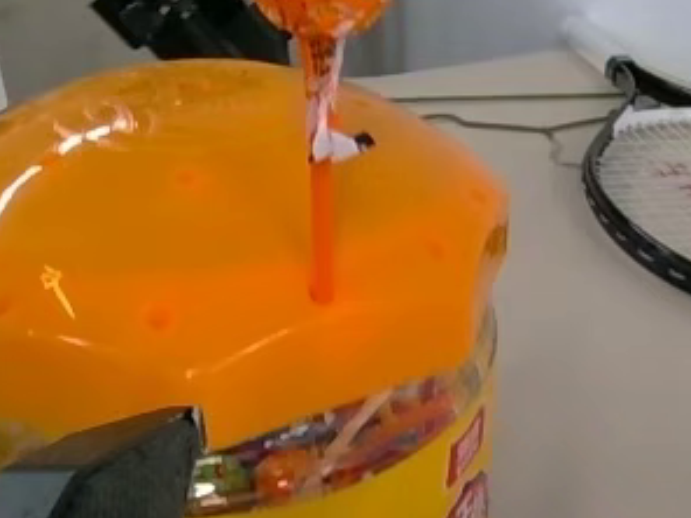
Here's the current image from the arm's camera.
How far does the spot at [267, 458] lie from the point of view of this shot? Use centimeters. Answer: 18.5 centimeters
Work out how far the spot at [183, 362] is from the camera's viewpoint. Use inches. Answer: 6.8 inches
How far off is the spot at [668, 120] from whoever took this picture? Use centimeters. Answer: 77.6 centimeters
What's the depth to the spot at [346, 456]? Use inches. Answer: 7.6 inches
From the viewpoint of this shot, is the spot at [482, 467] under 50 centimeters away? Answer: yes
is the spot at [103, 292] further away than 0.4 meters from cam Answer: no
